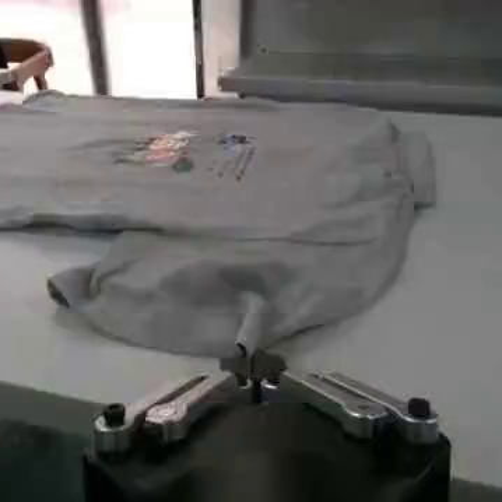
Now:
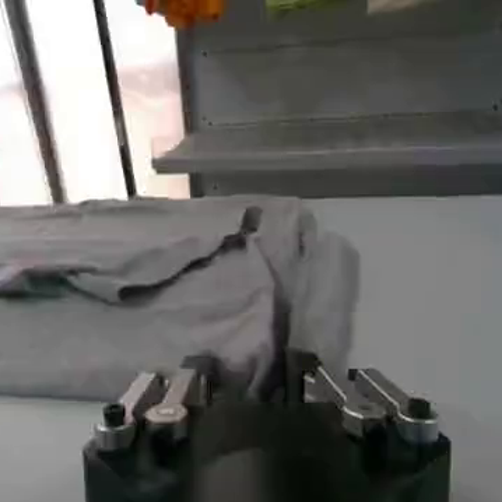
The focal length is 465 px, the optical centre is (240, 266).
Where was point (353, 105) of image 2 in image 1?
[398, 44]
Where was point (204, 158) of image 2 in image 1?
[264, 80]
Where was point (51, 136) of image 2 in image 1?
[102, 49]
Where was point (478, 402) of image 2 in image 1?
out of view
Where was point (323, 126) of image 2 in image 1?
[370, 62]
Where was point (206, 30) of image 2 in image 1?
out of view
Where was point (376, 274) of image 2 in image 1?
[446, 155]
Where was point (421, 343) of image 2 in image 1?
[480, 186]
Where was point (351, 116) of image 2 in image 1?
[396, 55]
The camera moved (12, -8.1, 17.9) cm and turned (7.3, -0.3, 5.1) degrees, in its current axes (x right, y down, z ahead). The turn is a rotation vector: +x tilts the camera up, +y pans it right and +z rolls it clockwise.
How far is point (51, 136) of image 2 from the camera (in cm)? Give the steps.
Match in image 1: (102, 49)
Lens distortion: small
Without the rotation = (102, 49) rotated by (-7.3, 0.3, -5.1) degrees = (96, 130)
Parallax in x = 96 - 51 = 45 px
Pixels from centre = 96 - 240 = -144 px
Depth = (focal length * move right - pixels from centre * move ahead) / parallax = (465 * 12 - (-144) * 17.9) / 45 = (5580 - (-2577.6)) / 45 = 8157.6 / 45 = 181.3 cm
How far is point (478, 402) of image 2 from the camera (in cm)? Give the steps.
Match in image 1: out of view, so can't triangulate
Depth by eye ~ 20.9 cm
